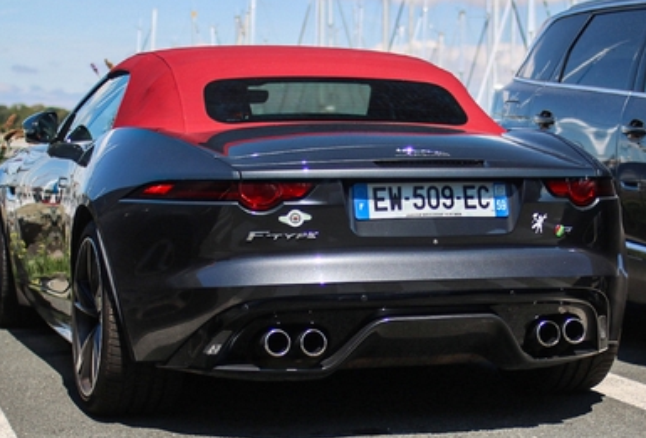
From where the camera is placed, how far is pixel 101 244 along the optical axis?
537cm

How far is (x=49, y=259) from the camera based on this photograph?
6709 mm

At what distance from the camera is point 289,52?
6342 millimetres

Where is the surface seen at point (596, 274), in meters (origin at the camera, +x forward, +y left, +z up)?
(5.29, -1.02, -0.21)

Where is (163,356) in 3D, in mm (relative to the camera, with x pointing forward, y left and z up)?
(5106, 571, -493)

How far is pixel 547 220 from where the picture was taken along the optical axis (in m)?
5.24

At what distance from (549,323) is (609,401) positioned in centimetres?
91

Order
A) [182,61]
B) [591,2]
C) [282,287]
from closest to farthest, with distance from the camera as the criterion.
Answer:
[282,287] < [182,61] < [591,2]

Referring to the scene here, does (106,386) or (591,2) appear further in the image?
(591,2)

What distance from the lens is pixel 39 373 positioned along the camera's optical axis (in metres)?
6.73

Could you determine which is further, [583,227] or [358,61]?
[358,61]

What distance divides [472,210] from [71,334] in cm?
198

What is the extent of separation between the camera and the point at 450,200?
16.7 ft

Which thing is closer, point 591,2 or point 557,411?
point 557,411

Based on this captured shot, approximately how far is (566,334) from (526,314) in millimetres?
197

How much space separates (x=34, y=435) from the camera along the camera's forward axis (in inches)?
210

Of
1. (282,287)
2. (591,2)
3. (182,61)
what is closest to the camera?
(282,287)

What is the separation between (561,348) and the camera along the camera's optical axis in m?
5.31

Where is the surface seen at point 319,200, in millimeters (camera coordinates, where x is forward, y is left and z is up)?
(4955, 12, 65)

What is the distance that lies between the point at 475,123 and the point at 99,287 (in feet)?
5.79

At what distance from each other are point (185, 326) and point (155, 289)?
7.2 inches

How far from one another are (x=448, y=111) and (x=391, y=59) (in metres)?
0.52

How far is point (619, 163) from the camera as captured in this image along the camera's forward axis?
7.18 meters
